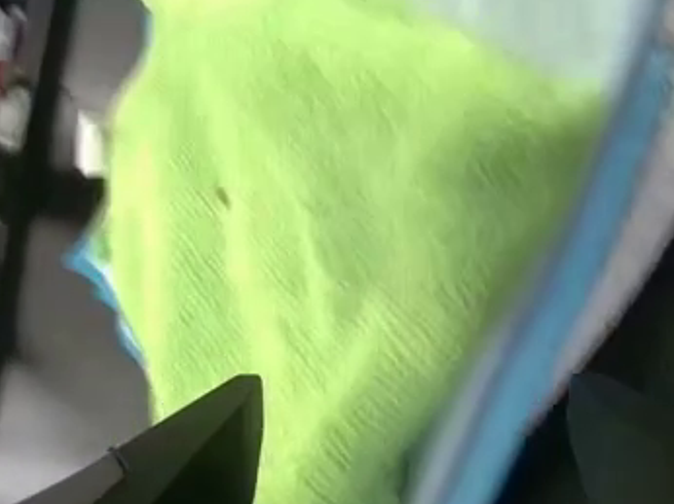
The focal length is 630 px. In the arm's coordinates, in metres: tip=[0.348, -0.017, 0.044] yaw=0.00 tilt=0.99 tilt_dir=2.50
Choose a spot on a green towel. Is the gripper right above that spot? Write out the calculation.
Green towel: at (347, 160)
Spot straight below the gripper: (467, 398)
Offset right in the image ≈ -0.023 m
Offset up in the image ≈ 0.052 m
Image right, in the arm's axes = (cos(yaw), sin(yaw)) = (cos(0.00), sin(0.00)) = (1.000, 0.000)
Image up, in the arm's axes = (-sin(yaw), cos(yaw)) = (0.000, 1.000)
Move = offset right × image right + offset up × image up = -0.023 × (1.000, 0.000) + 0.052 × (0.000, 1.000) = (-0.023, 0.052) m
Target = tip + move = (0.348, -0.017) + (-0.023, 0.052) = (0.325, 0.035) m
Distance to move = √((-0.023)² + 0.052²) = 0.057 m
Lined up (within 0.02 m)? 0.057 ≥ 0.02, so no
